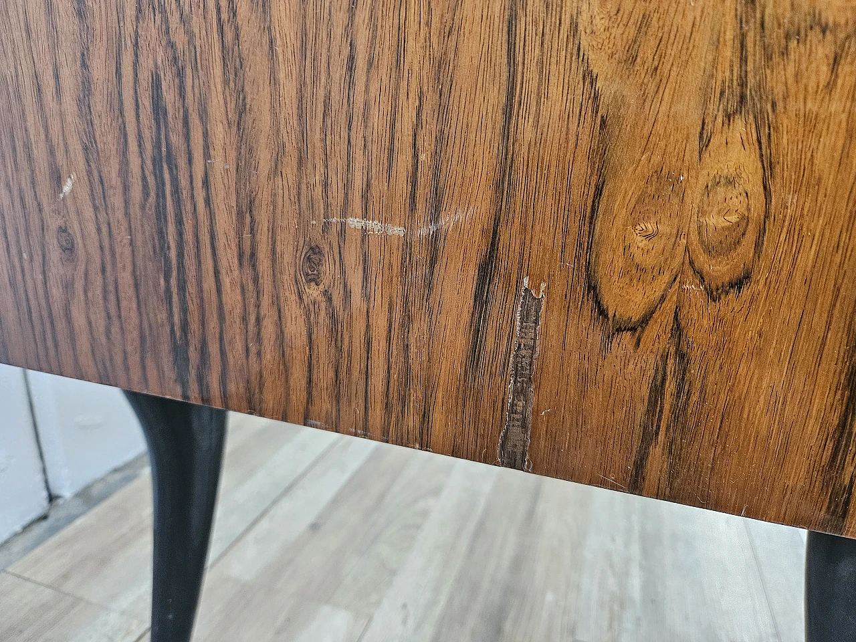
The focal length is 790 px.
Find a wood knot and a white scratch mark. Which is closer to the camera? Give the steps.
Wood knot: at (727, 208), depth ≈ 33.9 cm
White scratch mark: at (370, 226), depth ≈ 38.7 cm
Depths: 33.9 < 38.7
Answer: wood knot
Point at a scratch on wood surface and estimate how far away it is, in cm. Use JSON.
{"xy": [522, 380], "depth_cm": 38.0}
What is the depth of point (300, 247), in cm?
40.1
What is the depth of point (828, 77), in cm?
31.9
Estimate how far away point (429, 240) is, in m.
0.378
